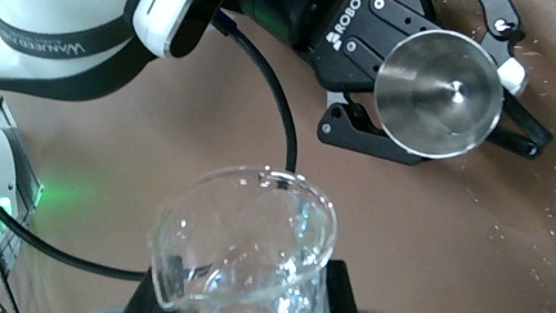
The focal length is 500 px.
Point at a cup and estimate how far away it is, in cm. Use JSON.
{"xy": [240, 244], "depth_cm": 17.1}
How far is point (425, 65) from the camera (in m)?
0.206
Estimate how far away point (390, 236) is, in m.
0.358
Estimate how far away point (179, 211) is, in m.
0.172
